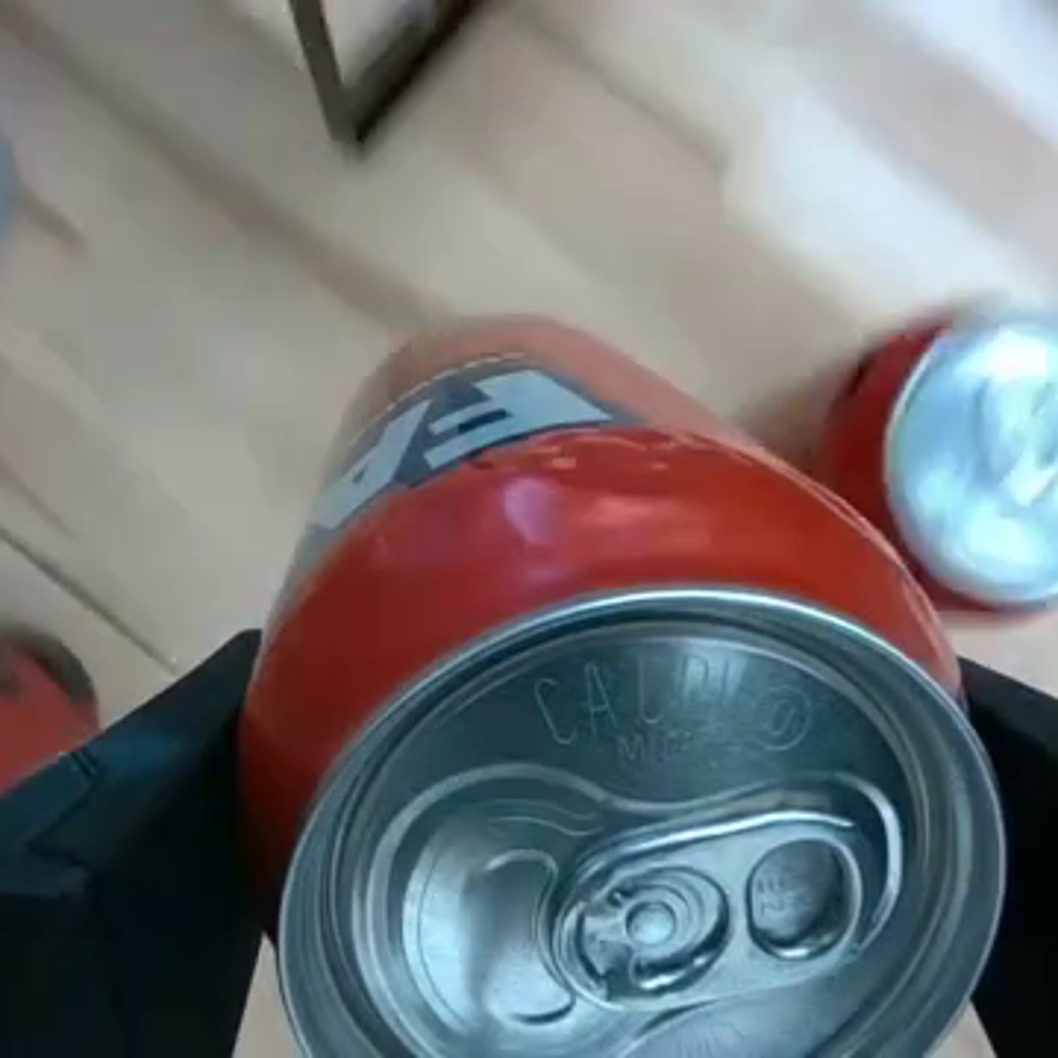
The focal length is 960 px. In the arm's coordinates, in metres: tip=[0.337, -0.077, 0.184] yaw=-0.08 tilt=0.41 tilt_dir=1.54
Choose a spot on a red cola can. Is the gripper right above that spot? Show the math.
Red cola can: pixel (618, 780)
Spot straight below the gripper: (614, 683)
Gap right in the picture ≈ -0.003 m
Gap up in the picture ≈ -0.001 m
Picture right, in the arm's axes = (cos(yaw), sin(yaw)) = (cos(-0.08), sin(-0.08)) = (0.997, -0.080)
Picture up, in the arm's axes = (-sin(yaw), cos(yaw)) = (0.080, 0.997)
Move = gap right * picture right + gap up * picture up = -0.003 * (0.997, -0.080) + (-0.001) * (0.080, 0.997) = (-0.003, -0.001) m
Goal = tip + move = (0.337, -0.077) + (-0.003, -0.001) = (0.334, -0.078) m
Length of the move = sqrt((-0.003)^2 + (-0.001)^2) = 0.003 m
Lined up (within 0.02 m)? 0.003 < 0.02, so yes
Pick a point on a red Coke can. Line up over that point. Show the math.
Red Coke can: pixel (988, 451)
Spot straight below the gripper: (614, 683)
Gap right in the picture ≈ 0.075 m
Gap up in the picture ≈ 0.036 m
Picture right, in the arm's axes = (cos(yaw), sin(yaw)) = (cos(-0.08), sin(-0.08)) = (0.997, -0.080)
Picture up, in the arm's axes = (-sin(yaw), cos(yaw)) = (0.080, 0.997)
Move = gap right * picture right + gap up * picture up = 0.075 * (0.997, -0.080) + 0.036 * (0.080, 0.997) = (0.078, 0.030) m
Goal = tip + move = (0.337, -0.077) + (0.078, 0.030) = (0.415, -0.047) m
Length of the move = sqrt(0.078^2 + 0.030^2) = 0.084 m
Lined up to begin with (within 0.02 m)? 0.084 >= 0.02, so no
